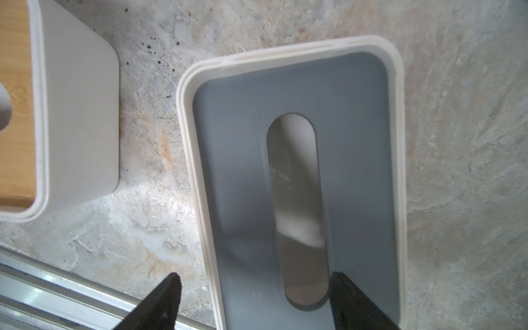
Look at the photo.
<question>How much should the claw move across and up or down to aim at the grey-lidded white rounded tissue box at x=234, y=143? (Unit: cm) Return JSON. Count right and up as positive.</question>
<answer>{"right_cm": -1.4, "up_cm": 5.4}</answer>
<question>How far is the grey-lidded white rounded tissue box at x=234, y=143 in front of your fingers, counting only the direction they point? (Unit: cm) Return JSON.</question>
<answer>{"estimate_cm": 4.5}</answer>
